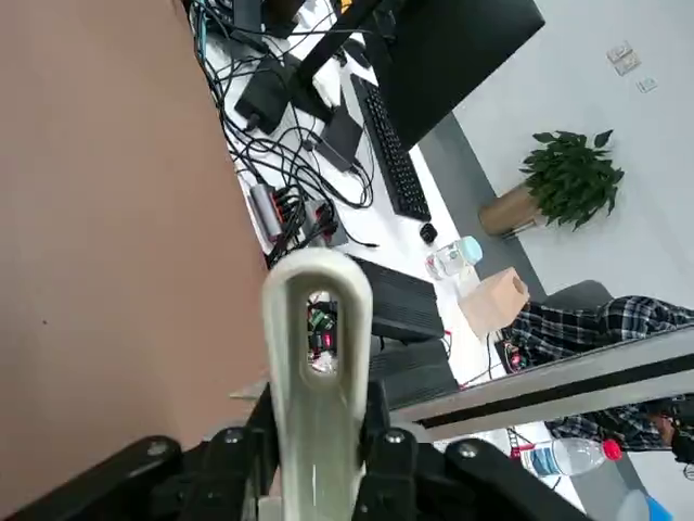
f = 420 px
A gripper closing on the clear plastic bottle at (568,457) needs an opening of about 65 millimetres.
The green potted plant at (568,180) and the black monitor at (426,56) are 2446 millimetres apart.
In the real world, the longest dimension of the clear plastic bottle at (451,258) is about 128 millimetres.
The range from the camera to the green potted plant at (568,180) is 2833 millimetres.
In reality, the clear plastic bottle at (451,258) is 61 millimetres wide.
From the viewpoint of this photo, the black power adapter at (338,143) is 915 millimetres away.
